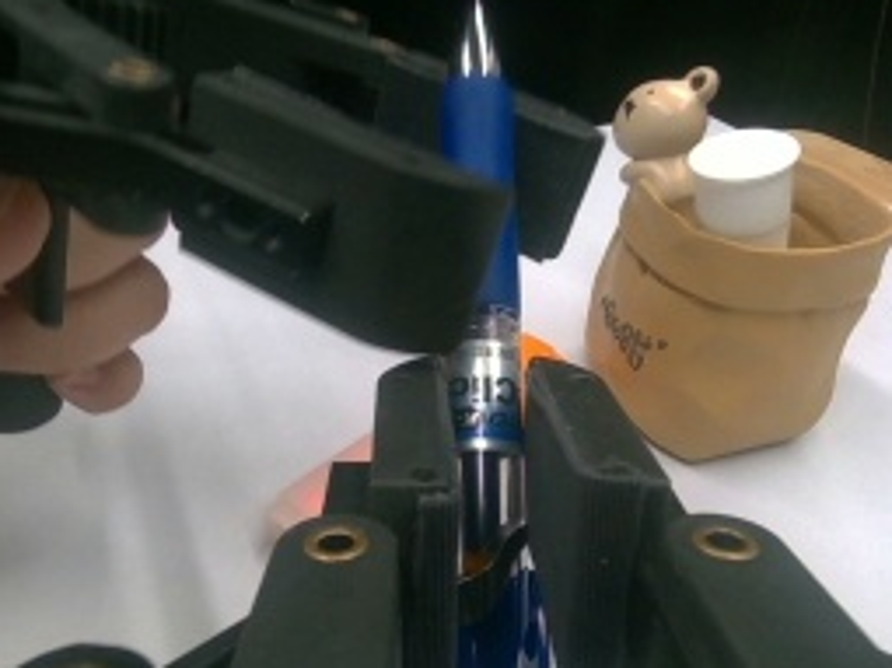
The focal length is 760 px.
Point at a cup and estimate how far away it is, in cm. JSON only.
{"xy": [739, 162], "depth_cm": 19.3}
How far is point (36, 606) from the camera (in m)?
0.198
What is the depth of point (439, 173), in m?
0.078
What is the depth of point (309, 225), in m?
0.092
